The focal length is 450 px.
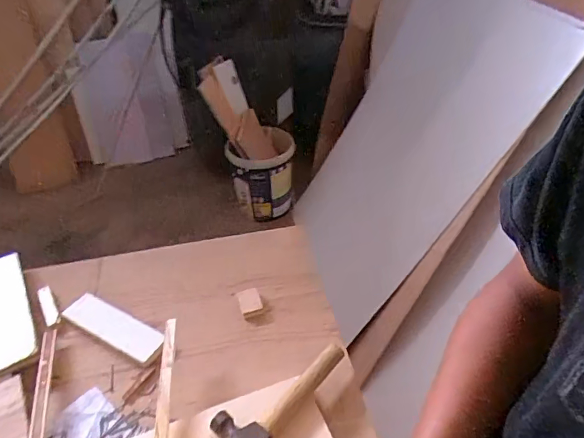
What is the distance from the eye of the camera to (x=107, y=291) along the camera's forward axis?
0.834 m

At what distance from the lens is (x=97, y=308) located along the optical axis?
2.608ft

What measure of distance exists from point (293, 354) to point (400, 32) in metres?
0.689

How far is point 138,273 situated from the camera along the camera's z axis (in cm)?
87.2

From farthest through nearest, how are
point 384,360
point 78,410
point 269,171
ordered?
1. point 269,171
2. point 384,360
3. point 78,410

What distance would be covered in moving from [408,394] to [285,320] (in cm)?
72.0

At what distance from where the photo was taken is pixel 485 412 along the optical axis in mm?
413

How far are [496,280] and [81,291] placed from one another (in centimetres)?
71.2

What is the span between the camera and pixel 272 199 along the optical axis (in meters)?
2.111

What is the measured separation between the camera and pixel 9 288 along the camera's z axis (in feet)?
2.641

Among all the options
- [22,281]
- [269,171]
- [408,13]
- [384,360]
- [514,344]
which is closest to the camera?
[514,344]

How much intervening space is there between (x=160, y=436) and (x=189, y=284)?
30.5 cm

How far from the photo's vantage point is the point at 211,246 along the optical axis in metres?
0.942

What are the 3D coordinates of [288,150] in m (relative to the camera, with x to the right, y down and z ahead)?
(-0.017, -0.309, 2.004)

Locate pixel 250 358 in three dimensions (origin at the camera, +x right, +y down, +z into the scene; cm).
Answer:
(-6.9, 23.2, 73.9)

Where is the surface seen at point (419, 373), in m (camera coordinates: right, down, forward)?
(0.381, 0.462, 1.337)

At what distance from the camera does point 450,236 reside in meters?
1.291

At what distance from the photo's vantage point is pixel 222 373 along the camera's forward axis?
2.358 ft

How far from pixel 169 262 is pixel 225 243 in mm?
124

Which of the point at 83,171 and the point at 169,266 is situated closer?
the point at 169,266

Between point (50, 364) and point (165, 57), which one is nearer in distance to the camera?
point (50, 364)

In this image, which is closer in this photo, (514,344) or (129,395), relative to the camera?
(514,344)

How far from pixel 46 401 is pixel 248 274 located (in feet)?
1.261
